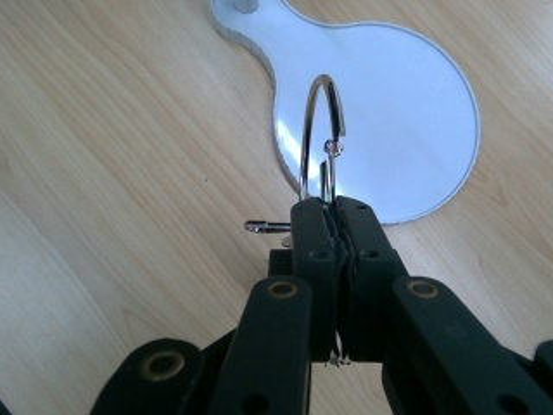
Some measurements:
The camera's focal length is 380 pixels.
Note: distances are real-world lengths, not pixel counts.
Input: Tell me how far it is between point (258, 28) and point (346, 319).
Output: 27.9 cm.
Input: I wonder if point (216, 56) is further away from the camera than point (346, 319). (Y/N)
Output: Y.
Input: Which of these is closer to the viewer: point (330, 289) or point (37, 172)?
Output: Point (330, 289).
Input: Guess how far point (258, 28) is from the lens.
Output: 30.2 cm.
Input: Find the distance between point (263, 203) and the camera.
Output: 29.6 cm.
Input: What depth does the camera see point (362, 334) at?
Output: 8.1 cm.
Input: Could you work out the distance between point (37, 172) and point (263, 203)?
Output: 17.3 cm.
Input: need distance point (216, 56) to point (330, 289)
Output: 27.8 cm.
